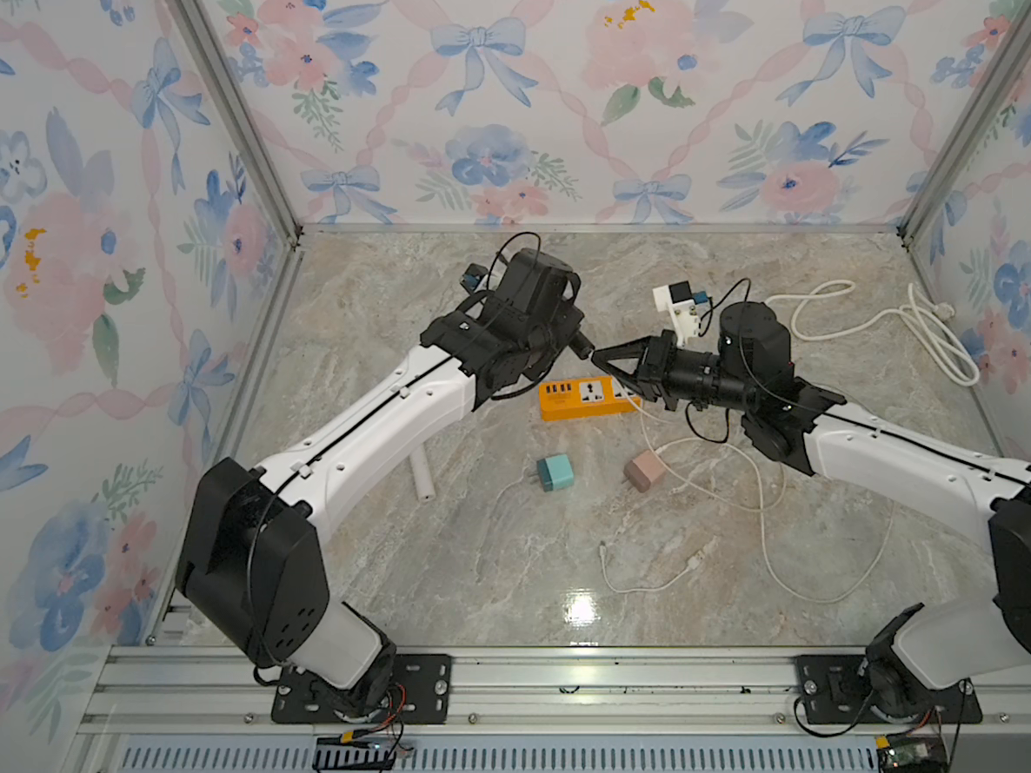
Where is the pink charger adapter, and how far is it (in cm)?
(641, 472), 90.6 cm
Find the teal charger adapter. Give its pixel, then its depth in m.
(555, 472), 0.904 m
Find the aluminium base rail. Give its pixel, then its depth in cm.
(744, 695), 76.7 cm
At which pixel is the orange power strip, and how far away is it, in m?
(591, 398), 0.973 m
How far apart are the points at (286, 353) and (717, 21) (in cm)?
84.8
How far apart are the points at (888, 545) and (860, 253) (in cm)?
54.3
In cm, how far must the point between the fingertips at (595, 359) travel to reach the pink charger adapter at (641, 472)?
21.8
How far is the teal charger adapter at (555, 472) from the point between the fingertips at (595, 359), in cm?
20.8
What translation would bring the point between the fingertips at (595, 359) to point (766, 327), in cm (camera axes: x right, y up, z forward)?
16.3, 4.6, -14.5
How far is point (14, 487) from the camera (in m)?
0.632
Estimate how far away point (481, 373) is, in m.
0.566
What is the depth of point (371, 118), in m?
1.084
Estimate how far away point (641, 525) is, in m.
0.886
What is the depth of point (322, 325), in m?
1.094
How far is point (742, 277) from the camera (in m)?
1.166
